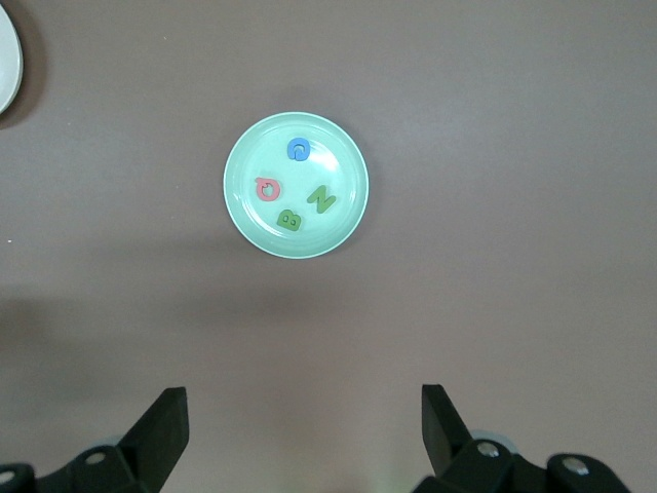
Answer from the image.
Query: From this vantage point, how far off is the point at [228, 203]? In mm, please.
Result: 548 mm
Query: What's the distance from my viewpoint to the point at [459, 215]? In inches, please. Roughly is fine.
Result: 22 in
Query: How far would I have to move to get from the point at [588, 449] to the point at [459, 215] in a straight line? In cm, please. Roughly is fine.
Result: 43 cm
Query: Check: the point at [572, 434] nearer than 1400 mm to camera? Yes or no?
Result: Yes
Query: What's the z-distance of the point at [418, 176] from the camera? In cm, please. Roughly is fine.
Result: 56 cm
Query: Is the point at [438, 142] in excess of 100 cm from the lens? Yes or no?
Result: No
